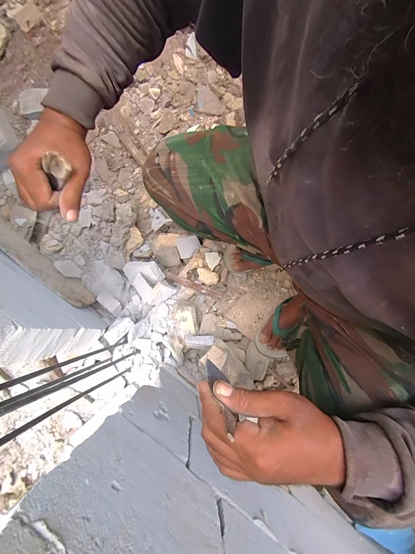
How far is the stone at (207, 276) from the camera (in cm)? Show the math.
Opposite edges: (196, 269), (218, 281)
Physical size ≈ 7.9 cm
Size in the image = √((218 - 196)² + (281 - 269)²) = 25 px
Focal length ≈ 250 px
Depth = focal length · physical size / size in the image = 250 · 7.9 / 25 = 79.0 cm
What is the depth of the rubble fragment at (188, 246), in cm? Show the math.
Opposite edges: (182, 235), (191, 258)
Physical size ≈ 8.3 cm
Size in the image = √((191 - 182)² + (258 - 235)²) = 25 px
Depth = focal length · physical size / size in the image = 250 · 8.3 / 25 = 83.0 cm
